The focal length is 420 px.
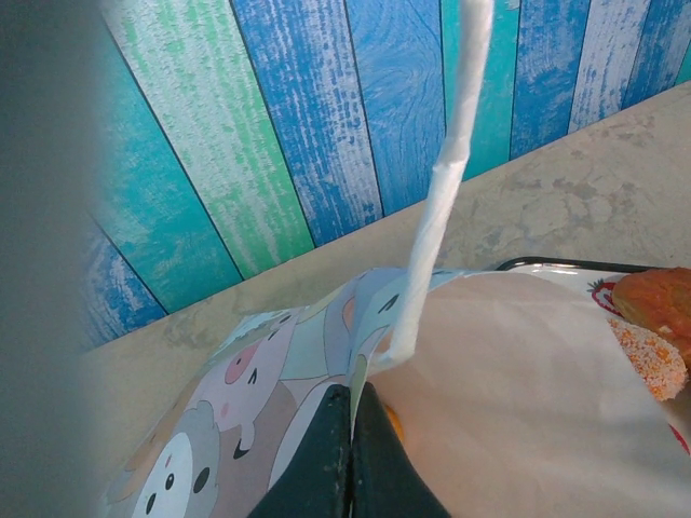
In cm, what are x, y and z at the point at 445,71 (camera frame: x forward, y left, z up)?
(44.6, -10.4, 20.0)

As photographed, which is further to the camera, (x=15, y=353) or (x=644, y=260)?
(x=15, y=353)

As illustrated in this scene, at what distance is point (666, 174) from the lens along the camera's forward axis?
470 millimetres

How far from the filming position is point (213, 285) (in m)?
0.49

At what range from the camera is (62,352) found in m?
0.46

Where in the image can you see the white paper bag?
(507, 368)

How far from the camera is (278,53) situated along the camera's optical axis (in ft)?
1.22

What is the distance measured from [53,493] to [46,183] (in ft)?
0.87

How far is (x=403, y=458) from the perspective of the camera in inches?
2.46

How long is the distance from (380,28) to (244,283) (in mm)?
299

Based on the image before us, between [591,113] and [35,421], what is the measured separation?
748 mm

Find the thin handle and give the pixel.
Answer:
(443, 194)

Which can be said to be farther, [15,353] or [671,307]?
[15,353]

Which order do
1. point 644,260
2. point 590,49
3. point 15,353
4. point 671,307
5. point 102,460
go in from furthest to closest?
1. point 590,49
2. point 15,353
3. point 644,260
4. point 102,460
5. point 671,307

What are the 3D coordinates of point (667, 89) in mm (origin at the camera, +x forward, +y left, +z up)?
(601, -462, 246)

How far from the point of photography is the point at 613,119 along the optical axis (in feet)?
1.83

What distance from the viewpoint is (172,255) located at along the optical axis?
0.45 m

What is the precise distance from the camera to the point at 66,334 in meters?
0.45

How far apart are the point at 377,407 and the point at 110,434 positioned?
398 millimetres
